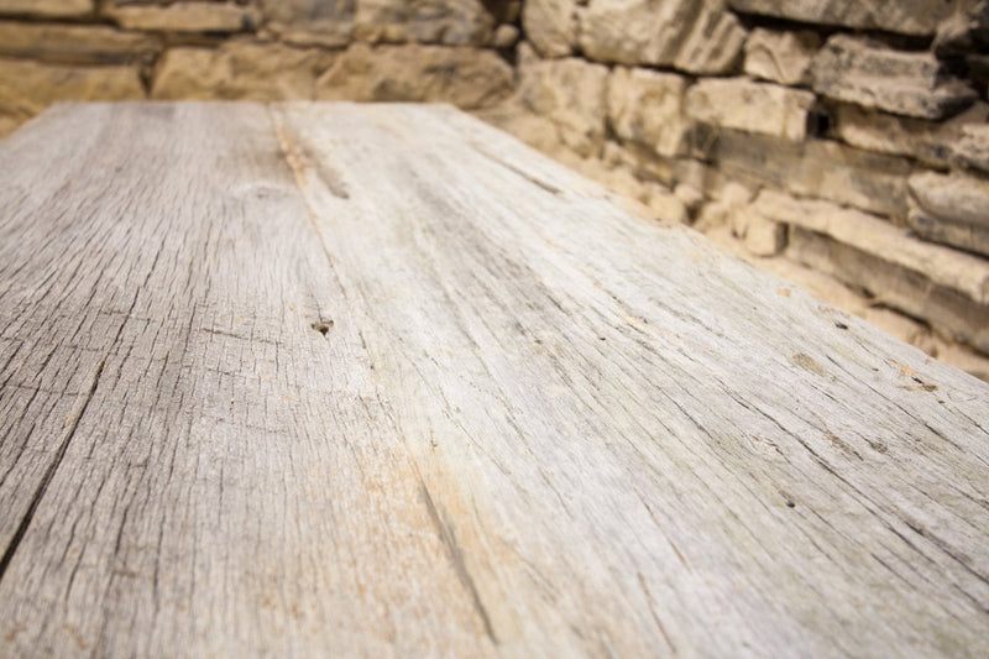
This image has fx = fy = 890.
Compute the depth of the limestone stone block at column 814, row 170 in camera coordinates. 116.8 cm
